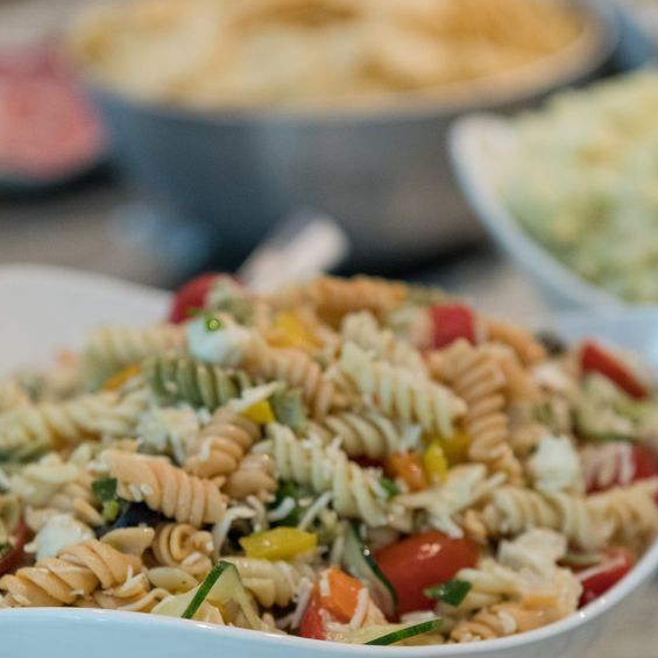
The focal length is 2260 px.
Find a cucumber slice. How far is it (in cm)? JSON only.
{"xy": [367, 570], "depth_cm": 67.9}
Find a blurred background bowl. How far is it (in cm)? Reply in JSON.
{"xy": [327, 158], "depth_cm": 103.9}
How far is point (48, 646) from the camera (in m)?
0.634
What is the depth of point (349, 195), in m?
1.050
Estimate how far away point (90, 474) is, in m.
0.690
